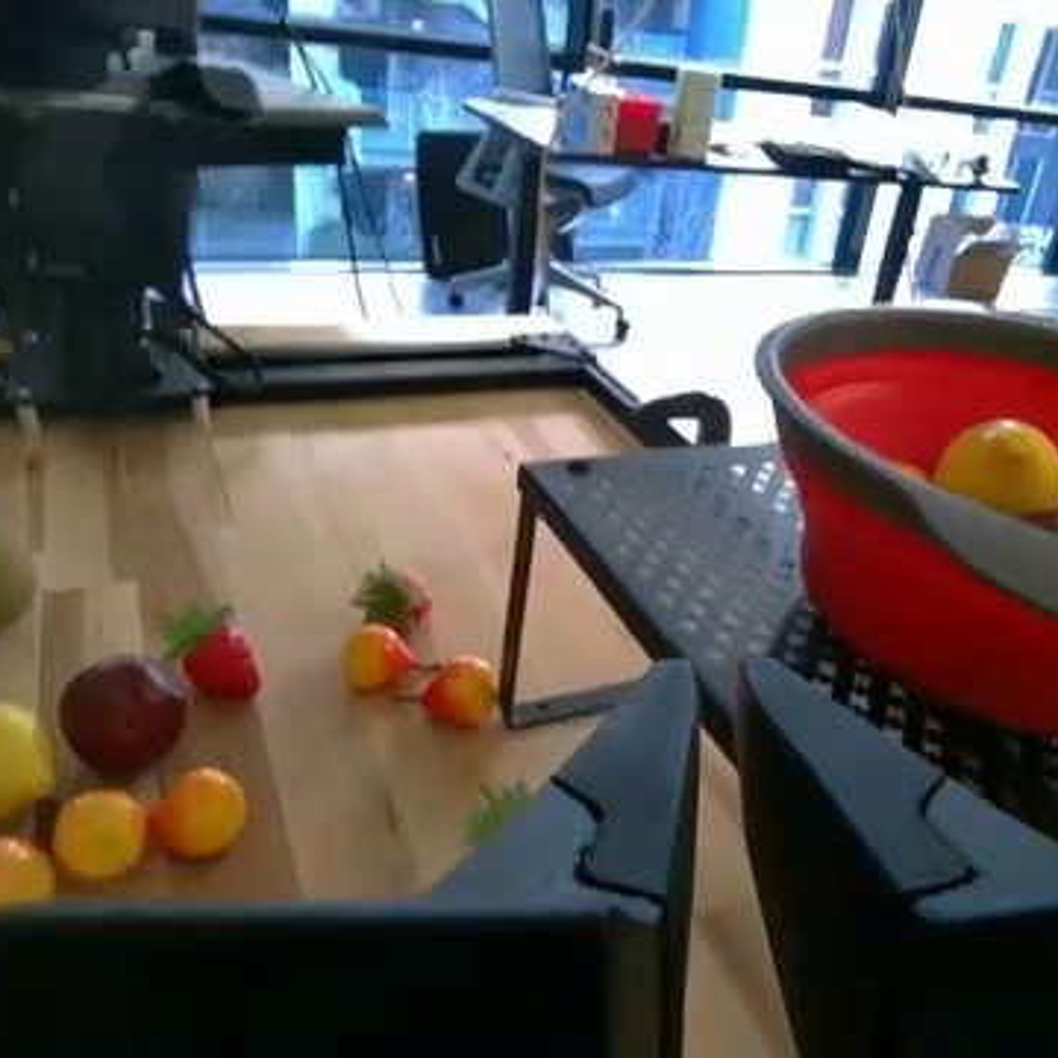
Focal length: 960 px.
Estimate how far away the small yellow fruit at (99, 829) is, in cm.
33.8
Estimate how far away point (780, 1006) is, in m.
0.34
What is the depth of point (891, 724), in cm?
26.8
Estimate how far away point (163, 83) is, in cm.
40.9
